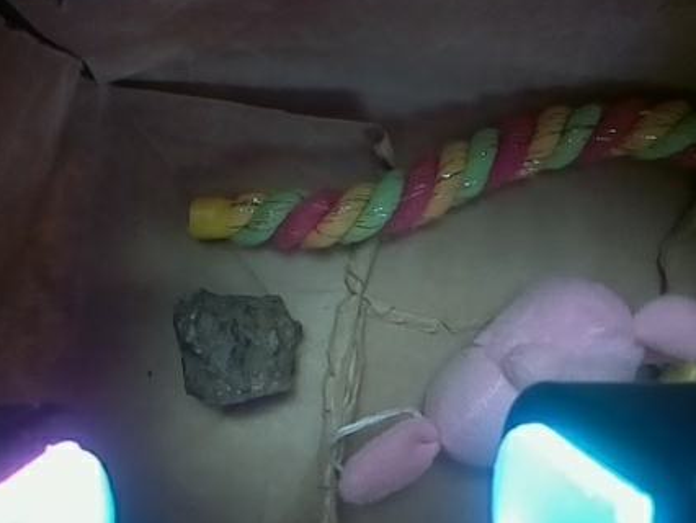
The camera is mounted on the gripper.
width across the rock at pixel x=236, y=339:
0.03m
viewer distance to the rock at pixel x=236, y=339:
0.15m
